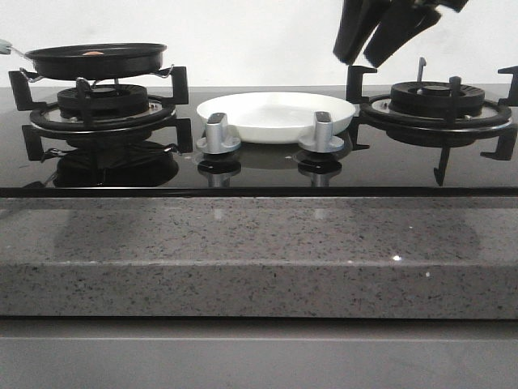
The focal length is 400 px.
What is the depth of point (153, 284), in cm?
23.8
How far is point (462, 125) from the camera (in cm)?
44.1
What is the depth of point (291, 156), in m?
0.40
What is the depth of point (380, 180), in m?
0.85
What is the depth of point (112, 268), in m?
0.23
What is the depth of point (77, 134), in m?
0.45
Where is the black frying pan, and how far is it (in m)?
(89, 61), 0.433 m
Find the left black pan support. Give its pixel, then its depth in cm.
(21, 79), 50.1 cm
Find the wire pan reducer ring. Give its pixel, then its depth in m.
(169, 72), 0.517 m
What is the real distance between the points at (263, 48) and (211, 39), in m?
0.10
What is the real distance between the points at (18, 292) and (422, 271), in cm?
24.2
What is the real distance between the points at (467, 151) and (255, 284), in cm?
74.8
